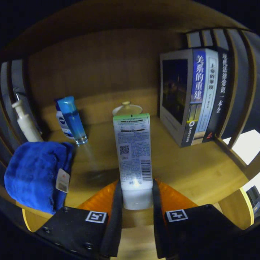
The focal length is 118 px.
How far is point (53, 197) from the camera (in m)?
0.13
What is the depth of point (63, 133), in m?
0.36
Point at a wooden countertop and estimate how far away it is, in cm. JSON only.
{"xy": [192, 169], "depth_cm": 22.3}
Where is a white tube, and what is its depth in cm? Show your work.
Pixel: (134, 155)
Endpoints: (119, 162), (151, 161)
Size in the image = √((151 − 119)² + (162 − 161)²) = 32 px
True size ≈ 3.4 cm
Distance from the camera = focal length × true size ÷ size in the image = 118 × 3.4 ÷ 32 = 12.5 cm
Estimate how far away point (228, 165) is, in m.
0.21
